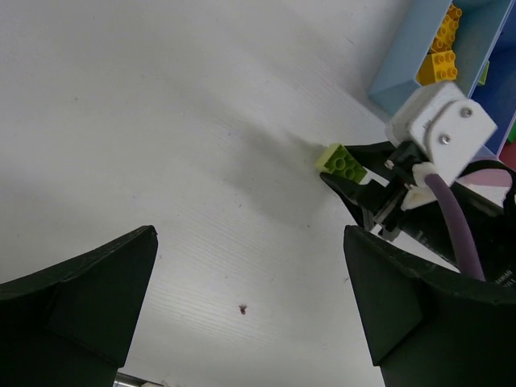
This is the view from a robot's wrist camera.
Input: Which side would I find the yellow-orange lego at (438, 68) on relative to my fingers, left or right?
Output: My answer: right.
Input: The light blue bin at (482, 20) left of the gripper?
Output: nope
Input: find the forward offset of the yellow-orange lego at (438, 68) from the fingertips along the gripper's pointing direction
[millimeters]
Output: 237 millimeters from the fingertips.
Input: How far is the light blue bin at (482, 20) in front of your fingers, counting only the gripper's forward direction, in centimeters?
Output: Still 30.7 centimeters.
